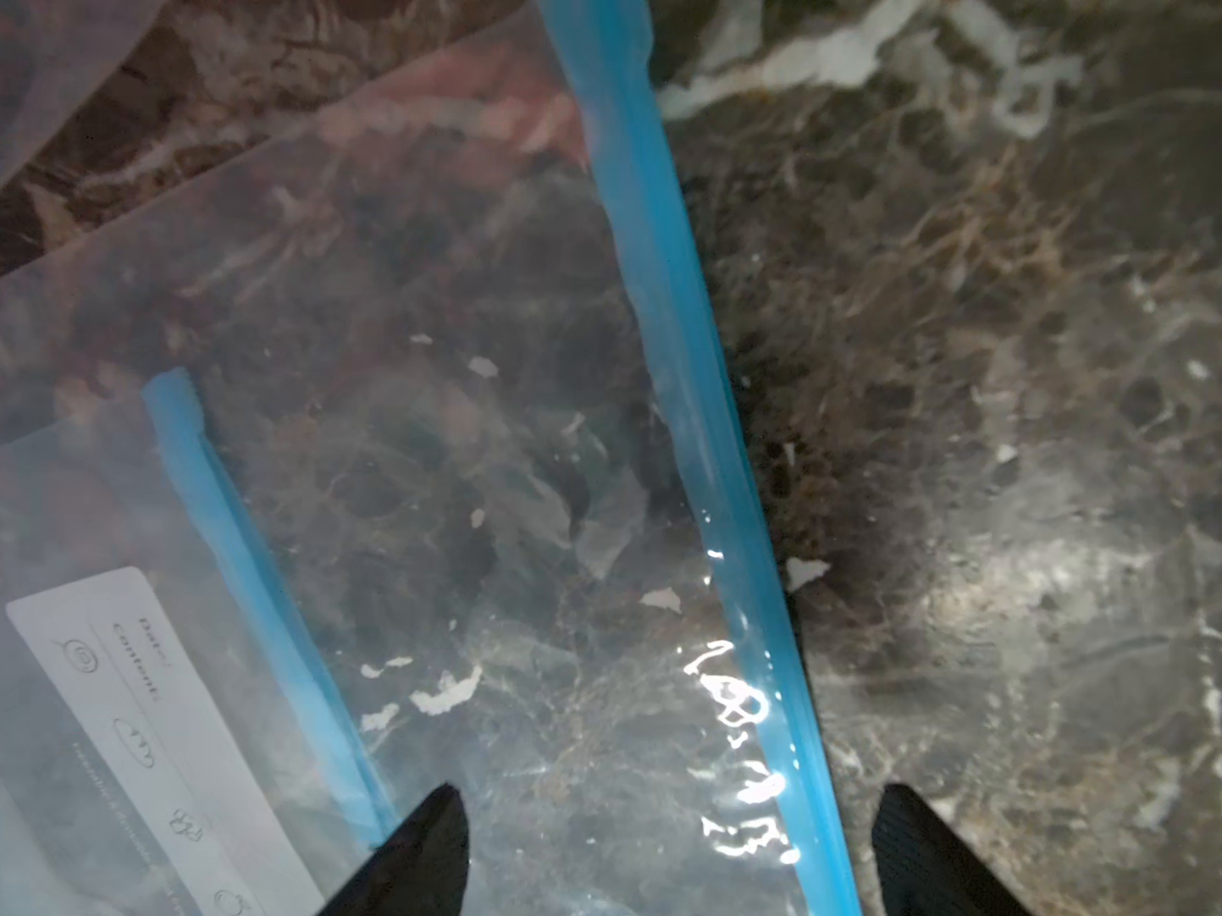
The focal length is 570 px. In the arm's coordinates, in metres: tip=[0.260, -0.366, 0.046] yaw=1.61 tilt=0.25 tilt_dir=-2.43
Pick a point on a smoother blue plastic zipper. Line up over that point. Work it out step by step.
Smoother blue plastic zipper: pixel (622, 44)
Going straight down, the gripper lands at: (686, 707)
Gap right in the picture ~ -0.011 m
Gap up in the picture ~ 0.114 m
Picture right, in the arm's axes = (cos(yaw), sin(yaw)) = (cos(1.61), sin(1.61)) = (-0.039, 0.999)
Picture up, in the arm's axes = (-sin(yaw), cos(yaw)) = (-0.999, -0.039)
Move = gap right * picture right + gap up * picture up = -0.011 * (-0.039, 0.999) + 0.114 * (-0.999, -0.039) = (-0.113, -0.015) m
Target = tip + move = (0.260, -0.366) + (-0.113, -0.015) = (0.147, -0.381) m
Length of the move = sqrt((-0.113)**2 + (-0.015)**2) = 0.114 m
Lined up already (within 0.02 m)? 0.114 >= 0.02, so no
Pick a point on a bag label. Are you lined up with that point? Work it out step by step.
Bag label: pixel (96, 629)
Going straight down, the gripper lands at: (686, 707)
Gap right in the picture ~ -0.157 m
Gap up in the picture ~ 0.002 m
Picture right, in the arm's axes = (cos(yaw), sin(yaw)) = (cos(1.61), sin(1.61)) = (-0.039, 0.999)
Picture up, in the arm's axes = (-sin(yaw), cos(yaw)) = (-0.999, -0.039)
Move = gap right * picture right + gap up * picture up = -0.157 * (-0.039, 0.999) + 0.002 * (-0.999, -0.039) = (0.004, -0.157) m
Target = tip + move = (0.260, -0.366) + (0.004, -0.157) = (0.264, -0.523) m
Length of the move = sqrt(0.004**2 + (-0.157)**2) = 0.157 m
Lined up (within 0.02 m)? 0.157 >= 0.02, so no
